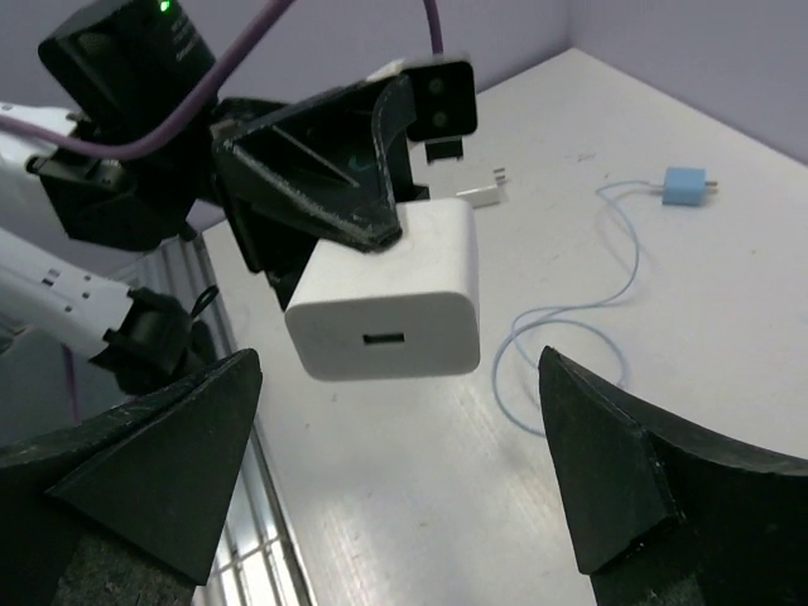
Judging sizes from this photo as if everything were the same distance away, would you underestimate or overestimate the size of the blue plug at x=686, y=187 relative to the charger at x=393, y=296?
underestimate
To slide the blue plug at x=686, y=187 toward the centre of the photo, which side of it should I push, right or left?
right
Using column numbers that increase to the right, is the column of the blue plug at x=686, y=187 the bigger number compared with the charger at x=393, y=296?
yes
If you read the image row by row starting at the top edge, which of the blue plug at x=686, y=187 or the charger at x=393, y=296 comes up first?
the blue plug
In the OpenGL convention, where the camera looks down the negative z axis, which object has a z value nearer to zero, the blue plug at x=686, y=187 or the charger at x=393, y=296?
the charger
